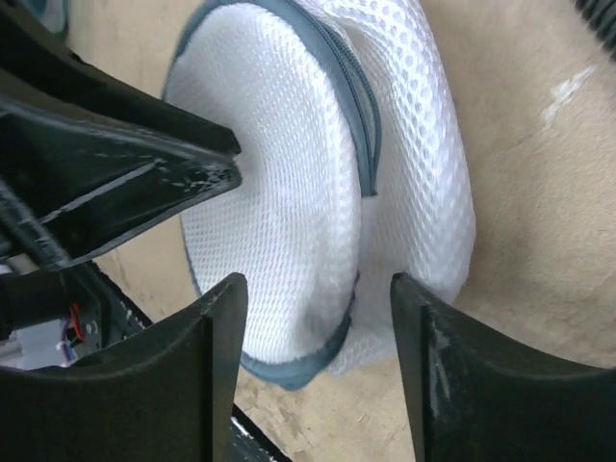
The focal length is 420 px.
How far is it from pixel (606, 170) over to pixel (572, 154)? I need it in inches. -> It's about 0.4 inches.
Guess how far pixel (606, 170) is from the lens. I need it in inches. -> Approximately 4.9 inches.
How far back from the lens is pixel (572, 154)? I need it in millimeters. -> I'd say 129 millimeters.
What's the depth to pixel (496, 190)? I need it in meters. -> I'd estimate 0.147 meters.
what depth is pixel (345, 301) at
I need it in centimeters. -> Around 14.8 centimeters.
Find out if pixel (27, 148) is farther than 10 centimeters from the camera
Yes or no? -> yes
